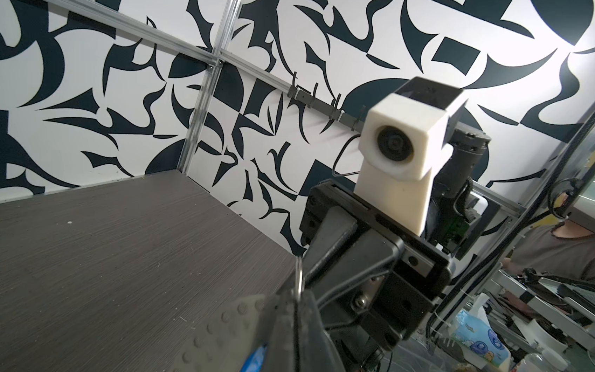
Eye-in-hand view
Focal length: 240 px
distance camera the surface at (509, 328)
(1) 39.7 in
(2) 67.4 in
(1) 39.7 in
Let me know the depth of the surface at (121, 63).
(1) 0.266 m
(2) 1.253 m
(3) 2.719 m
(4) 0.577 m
(4) 0.577 m
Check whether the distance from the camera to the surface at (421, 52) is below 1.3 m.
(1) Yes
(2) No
(1) Yes
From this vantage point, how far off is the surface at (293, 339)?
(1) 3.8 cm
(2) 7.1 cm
(2) 7.1 cm
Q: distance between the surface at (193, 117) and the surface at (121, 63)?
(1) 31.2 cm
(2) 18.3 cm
(1) 31.2 cm
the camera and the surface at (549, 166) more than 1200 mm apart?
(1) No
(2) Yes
(1) No
